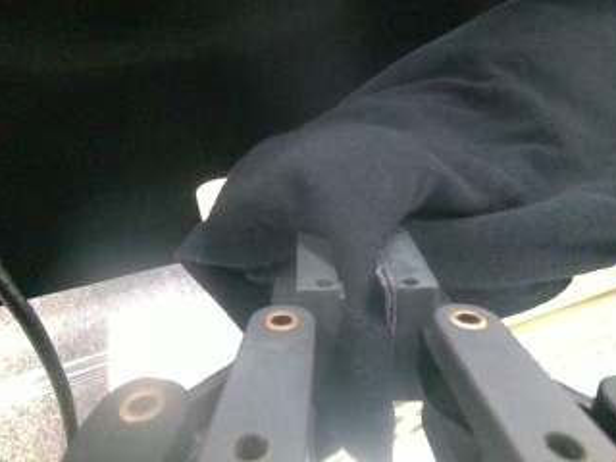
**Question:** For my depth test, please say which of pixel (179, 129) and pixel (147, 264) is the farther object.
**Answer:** pixel (147, 264)

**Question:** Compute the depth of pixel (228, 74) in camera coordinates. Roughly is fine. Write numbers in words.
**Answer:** nine hundred eighty-two millimetres

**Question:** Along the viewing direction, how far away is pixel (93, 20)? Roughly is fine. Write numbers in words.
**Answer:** eight hundred forty-four millimetres

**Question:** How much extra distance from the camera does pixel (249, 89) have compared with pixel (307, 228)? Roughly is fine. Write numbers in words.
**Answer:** nine hundred two millimetres

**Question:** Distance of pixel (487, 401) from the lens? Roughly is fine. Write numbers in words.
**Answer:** fifty-four millimetres

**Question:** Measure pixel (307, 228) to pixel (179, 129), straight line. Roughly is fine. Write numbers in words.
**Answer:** nine hundred ninety-four millimetres

